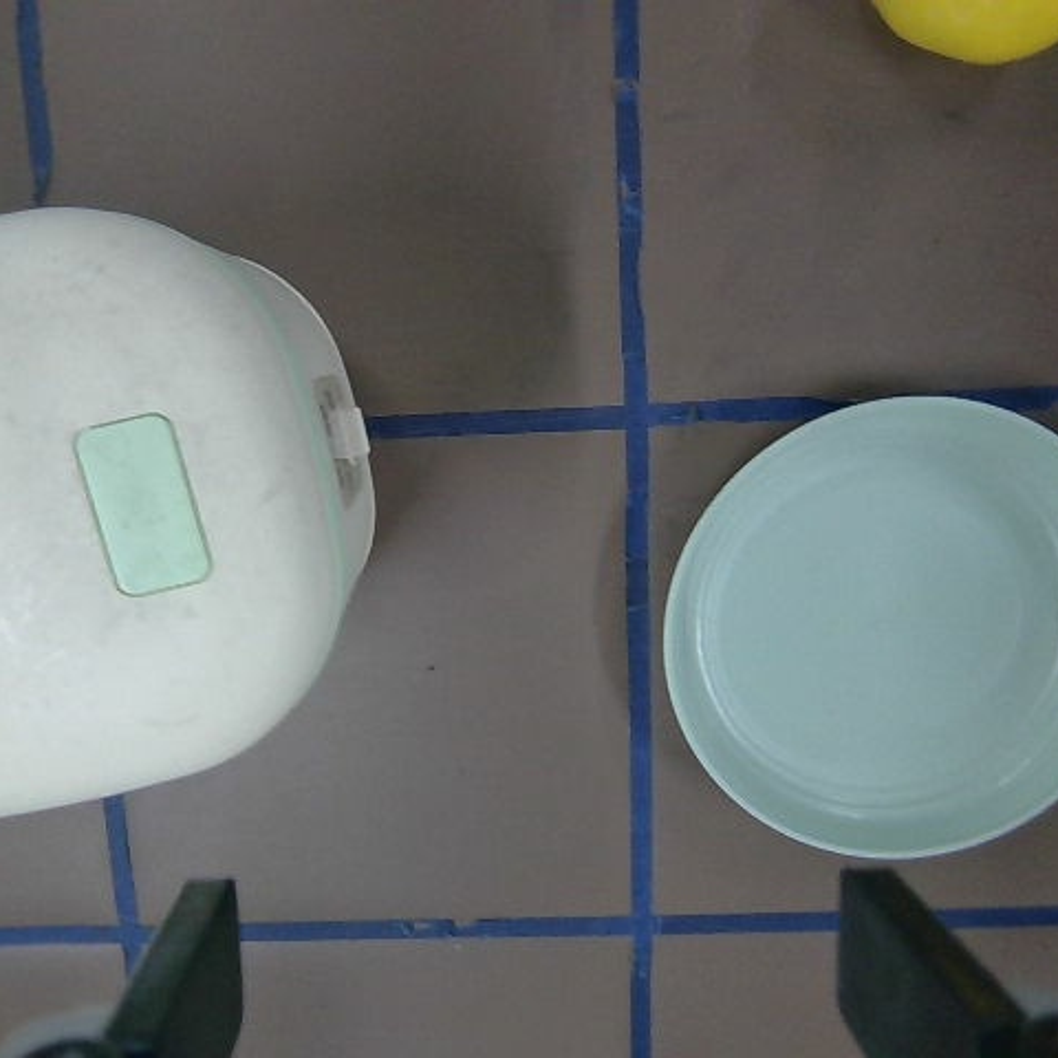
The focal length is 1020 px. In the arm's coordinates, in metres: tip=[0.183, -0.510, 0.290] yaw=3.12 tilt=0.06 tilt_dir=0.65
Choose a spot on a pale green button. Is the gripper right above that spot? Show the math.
Pale green button: pixel (131, 461)
Where the gripper would land: (520, 571)
Error right in the image ≈ -0.100 m
Error up in the image ≈ 0.064 m
Image right, in the arm's axes = (cos(yaw), sin(yaw)) = (cos(3.12), sin(3.12)) = (-1.000, 0.022)
Image up, in the arm's axes = (-sin(yaw), cos(yaw)) = (-0.022, -1.000)
Move = error right × image right + error up × image up = -0.100 × (-1.000, 0.022) + 0.064 × (-0.022, -1.000) = (0.099, -0.066) m
Target = tip + move = (0.183, -0.510) + (0.099, -0.066) = (0.282, -0.576) m
Length of the move = √(0.099² + (-0.066)²) = 0.119 m
Lined up (within 0.02 m)? 0.119 ≥ 0.02, so no
